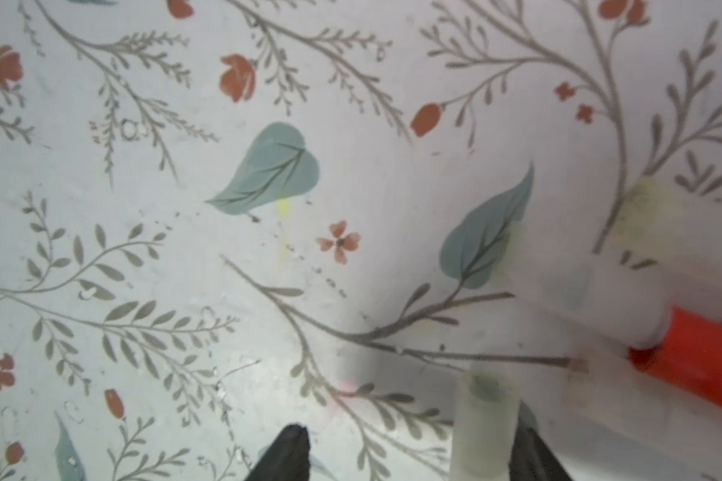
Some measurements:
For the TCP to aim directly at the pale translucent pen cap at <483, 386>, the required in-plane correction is 2.0 cm right and 0.4 cm up.
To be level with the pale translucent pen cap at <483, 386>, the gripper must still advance 1.4 cm.
